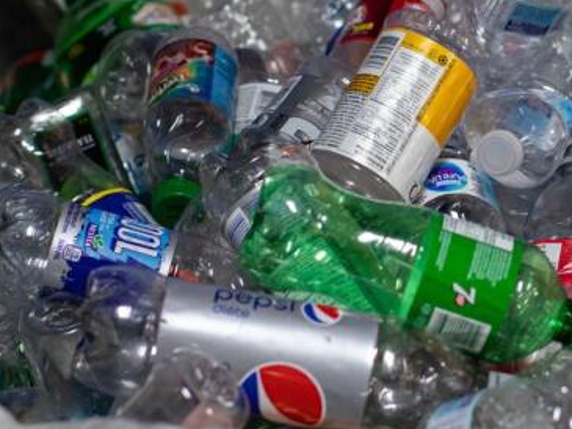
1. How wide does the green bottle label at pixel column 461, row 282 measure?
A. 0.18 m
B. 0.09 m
B
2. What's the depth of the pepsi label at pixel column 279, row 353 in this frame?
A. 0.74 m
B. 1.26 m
B
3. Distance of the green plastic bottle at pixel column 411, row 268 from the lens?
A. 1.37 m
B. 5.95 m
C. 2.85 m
A
